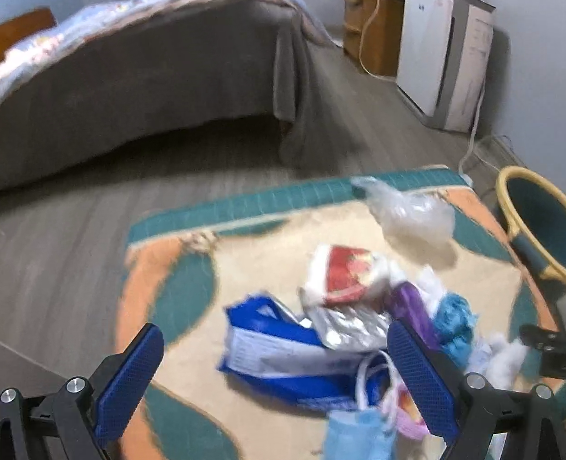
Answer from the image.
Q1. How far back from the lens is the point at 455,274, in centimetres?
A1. The point at 455,274 sits about 28.5 centimetres away.

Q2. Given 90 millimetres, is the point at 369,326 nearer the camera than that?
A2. no

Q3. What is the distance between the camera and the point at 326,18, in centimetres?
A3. Around 242.9 centimetres.

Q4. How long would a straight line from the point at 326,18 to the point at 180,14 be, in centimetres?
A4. It comes to 271.0 centimetres.

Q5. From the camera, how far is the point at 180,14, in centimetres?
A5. About 52.6 centimetres.

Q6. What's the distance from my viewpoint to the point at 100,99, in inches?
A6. The camera is 25.6 inches from the point at 100,99.

